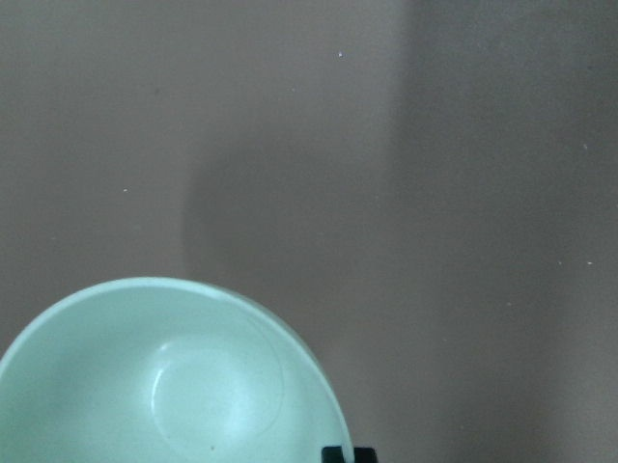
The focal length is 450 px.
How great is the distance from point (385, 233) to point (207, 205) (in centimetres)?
11.8

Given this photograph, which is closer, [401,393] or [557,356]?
[557,356]

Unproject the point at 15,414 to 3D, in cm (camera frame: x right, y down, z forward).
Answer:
(-11.6, 7.2, 17.4)

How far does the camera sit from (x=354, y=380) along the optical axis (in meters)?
0.264

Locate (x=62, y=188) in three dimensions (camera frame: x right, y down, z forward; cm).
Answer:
(-18.5, -3.1, 33.2)

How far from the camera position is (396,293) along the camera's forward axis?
25.5 cm

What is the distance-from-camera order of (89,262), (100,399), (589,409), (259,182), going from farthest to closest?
(89,262)
(259,182)
(589,409)
(100,399)

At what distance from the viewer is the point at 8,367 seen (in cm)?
17.2

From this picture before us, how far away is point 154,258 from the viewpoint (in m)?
0.308

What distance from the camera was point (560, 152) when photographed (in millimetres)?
225

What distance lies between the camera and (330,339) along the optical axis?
269 mm

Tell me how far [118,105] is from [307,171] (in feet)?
0.487

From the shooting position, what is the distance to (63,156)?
1.084ft

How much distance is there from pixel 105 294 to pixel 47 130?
0.216m

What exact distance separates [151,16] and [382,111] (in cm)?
17.3

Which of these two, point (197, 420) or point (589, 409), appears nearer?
point (197, 420)

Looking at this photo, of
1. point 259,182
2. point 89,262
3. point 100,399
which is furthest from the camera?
point 89,262

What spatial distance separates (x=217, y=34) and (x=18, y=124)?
0.182 m

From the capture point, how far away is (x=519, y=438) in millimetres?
238

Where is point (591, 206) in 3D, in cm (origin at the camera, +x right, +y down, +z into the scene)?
(14.0, -1.2, 22.2)

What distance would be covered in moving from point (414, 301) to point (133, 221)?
0.198m

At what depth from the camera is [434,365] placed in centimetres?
25.0

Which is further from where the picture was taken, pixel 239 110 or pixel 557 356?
pixel 239 110
